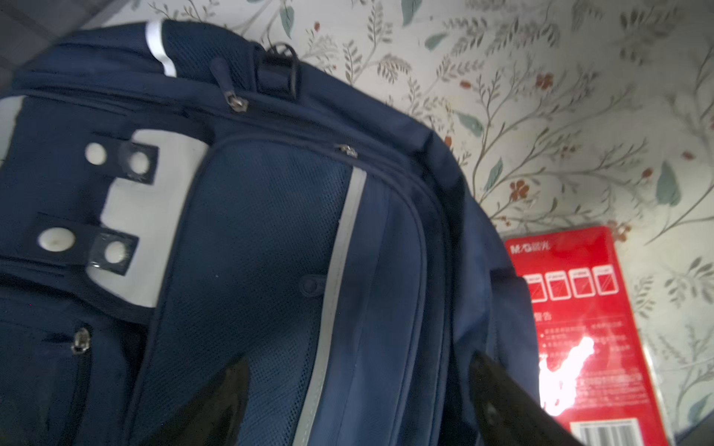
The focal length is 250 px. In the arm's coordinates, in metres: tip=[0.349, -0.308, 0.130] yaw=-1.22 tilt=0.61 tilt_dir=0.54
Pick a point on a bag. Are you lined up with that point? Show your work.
Bag: pixel (251, 243)
Spot straight below the gripper: (368, 324)
Gap right in the image ≈ -0.076 m
Gap up in the image ≈ 0.047 m
Image right, in the arm's axes = (cos(yaw), sin(yaw)) = (cos(-1.22), sin(-1.22)) = (0.344, -0.939)
Image up, in the arm's axes = (-sin(yaw), cos(yaw)) = (0.939, 0.344)
Move = gap right × image right + gap up × image up = -0.076 × (0.344, -0.939) + 0.047 × (0.939, 0.344) = (0.018, 0.088) m
Target = tip + move = (0.349, -0.308) + (0.018, 0.088) = (0.367, -0.220) m
Length of the move = √(0.018² + 0.088²) = 0.090 m
Lined up (within 0.02 m)? 0.090 ≥ 0.02, so no
